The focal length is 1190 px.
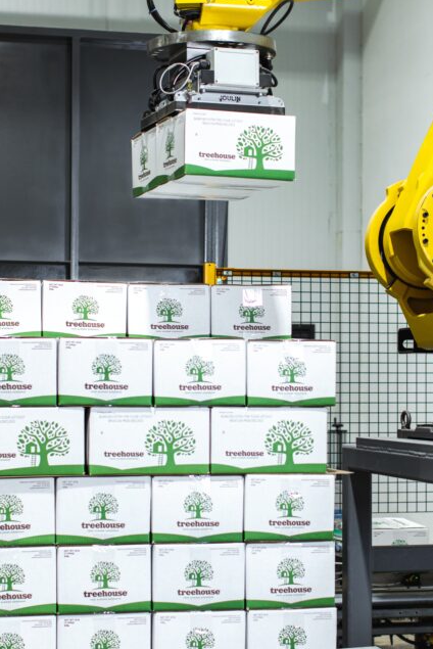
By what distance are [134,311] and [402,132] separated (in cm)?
663

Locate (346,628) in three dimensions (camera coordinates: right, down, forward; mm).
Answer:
(627, 1458, 5744)

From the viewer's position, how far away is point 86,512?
489 centimetres

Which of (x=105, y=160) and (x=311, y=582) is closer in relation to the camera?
(x=311, y=582)

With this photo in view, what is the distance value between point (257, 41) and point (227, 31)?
14 centimetres

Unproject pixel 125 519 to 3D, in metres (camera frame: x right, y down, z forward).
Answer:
(-0.38, 0.80, 4.92)

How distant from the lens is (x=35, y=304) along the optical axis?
5058 millimetres

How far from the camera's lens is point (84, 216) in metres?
7.45

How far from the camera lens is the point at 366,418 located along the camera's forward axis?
11011mm

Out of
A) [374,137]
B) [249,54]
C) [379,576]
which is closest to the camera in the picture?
[249,54]

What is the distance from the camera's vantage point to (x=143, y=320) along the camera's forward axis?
517 centimetres

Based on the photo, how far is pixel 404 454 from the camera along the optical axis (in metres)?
5.12

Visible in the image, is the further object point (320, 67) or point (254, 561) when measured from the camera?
point (320, 67)

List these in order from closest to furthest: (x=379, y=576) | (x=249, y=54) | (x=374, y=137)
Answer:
(x=249, y=54), (x=379, y=576), (x=374, y=137)

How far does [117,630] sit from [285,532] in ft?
2.62

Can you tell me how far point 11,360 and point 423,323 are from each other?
183 cm

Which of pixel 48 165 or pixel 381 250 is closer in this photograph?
pixel 381 250

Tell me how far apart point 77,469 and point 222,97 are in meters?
1.61

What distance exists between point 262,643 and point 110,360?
1348 mm

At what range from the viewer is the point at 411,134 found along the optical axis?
36.0 ft

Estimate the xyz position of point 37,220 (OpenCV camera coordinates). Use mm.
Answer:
(-1109, -646, 7378)

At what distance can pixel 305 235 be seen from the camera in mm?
12324

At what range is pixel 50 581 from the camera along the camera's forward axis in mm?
4857
